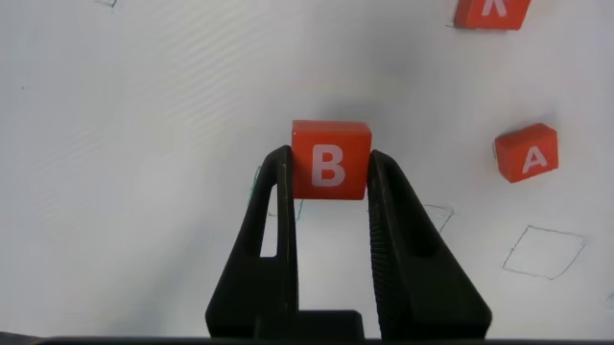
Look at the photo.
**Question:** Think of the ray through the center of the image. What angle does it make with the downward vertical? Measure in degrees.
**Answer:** 29

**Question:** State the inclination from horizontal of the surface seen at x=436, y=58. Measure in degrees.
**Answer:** 0

